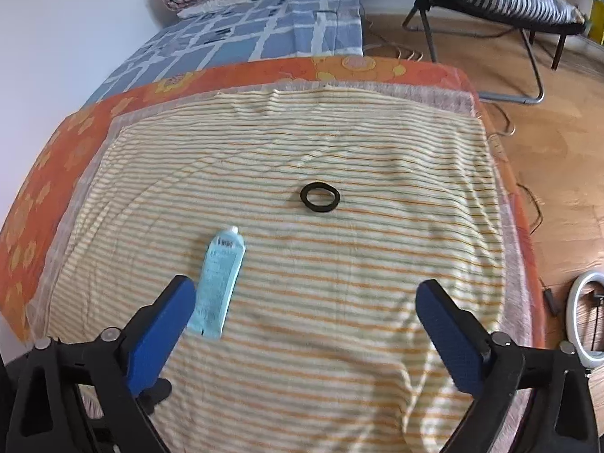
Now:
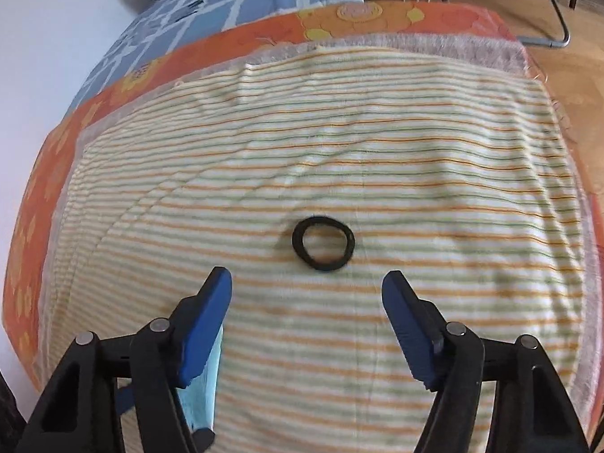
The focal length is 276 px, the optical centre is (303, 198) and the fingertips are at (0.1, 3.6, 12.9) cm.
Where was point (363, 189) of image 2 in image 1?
[347, 172]
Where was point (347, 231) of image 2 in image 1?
[336, 192]
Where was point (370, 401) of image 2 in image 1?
[346, 302]
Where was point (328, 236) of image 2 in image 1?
[323, 195]
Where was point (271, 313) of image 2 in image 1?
[281, 240]
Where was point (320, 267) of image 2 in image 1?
[317, 209]
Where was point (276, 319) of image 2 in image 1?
[284, 243]
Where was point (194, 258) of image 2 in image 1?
[227, 206]
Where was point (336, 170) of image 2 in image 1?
[331, 160]
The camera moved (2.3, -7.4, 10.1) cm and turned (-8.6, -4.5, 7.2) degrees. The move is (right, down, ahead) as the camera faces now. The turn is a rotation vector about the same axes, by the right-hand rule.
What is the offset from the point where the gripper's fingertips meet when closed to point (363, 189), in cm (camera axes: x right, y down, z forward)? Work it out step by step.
Same point in image 1: (347, 172)
Lens distortion: small
Corrected for the turn = (347, 172) rotated by (8.6, 4.5, -7.2) degrees = (365, 122)
Disparity in y = 122 - 189 = -67 px
Pixels from centre = 122 - 198 = -76 px
Depth = (focal length · move down - pixels from centre · move ahead) / disparity = (276 · (-7.4) - (-76) · 10.1) / (-67) = (-2042.4 - (-767.6)) / (-67) = -1274.8 / (-67) = 19.0 cm
Right of the camera = (x - centre x) · depth / focal length = (363 - 303) · 19.0 / 276 = 4.1 cm
Down from the camera = (y - centre y) · depth / focal length = (189 - 198) · 19.0 / 276 = -0.6 cm
From the fingertips = (right, down, depth) - fingertips = (4.1, -0.6, 19.0) - (0.1, 3.6, 12.9) = (4.0, -4.2, 6.1) cm
Between the fingers? no
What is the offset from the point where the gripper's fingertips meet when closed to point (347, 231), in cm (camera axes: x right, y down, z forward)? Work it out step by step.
Same point in image 1: (336, 192)
Lens distortion: small
Corrected for the turn = (336, 192) rotated by (8.6, 4.5, -7.2) degrees = (355, 144)
Disparity in y = 144 - 231 = -87 px
Pixels from centre = 144 - 198 = -54 px
Depth = (focal length · move down - pixels from centre · move ahead) / disparity = (276 · (-7.4) - (-54) · 10.1) / (-87) = (-2042.4 - (-545.4)) / (-87) = -1497 / (-87) = 17.2 cm
Right of the camera = (x - centre x) · depth / focal length = (347 - 303) · 17.2 / 276 = 2.7 cm
Down from the camera = (y - centre y) · depth / focal length = (231 - 198) · 17.2 / 276 = 2.1 cm
From the fingertips = (right, down, depth) - fingertips = (2.7, 2.1, 17.2) - (0.1, 3.6, 12.9) = (2.6, -1.5, 4.3) cm
Between the fingers? no
